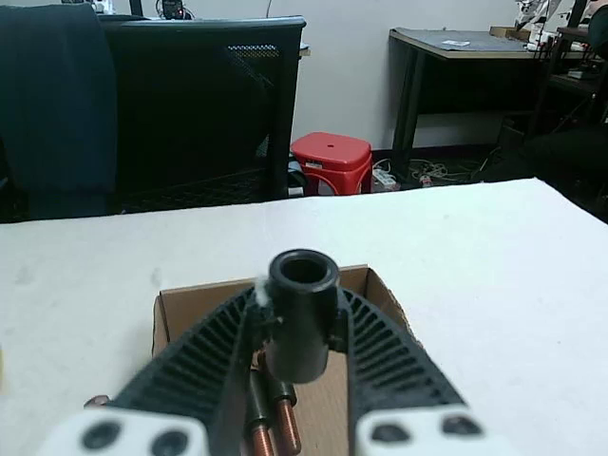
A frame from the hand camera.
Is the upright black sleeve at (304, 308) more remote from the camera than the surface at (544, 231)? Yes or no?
no
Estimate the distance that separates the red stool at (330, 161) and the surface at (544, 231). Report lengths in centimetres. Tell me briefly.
Best guess: 89.4cm.
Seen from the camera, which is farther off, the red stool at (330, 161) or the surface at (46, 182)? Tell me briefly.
Farther: the red stool at (330, 161)
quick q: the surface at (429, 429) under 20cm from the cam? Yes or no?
yes
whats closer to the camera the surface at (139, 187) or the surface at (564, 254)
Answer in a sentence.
It's the surface at (564, 254).
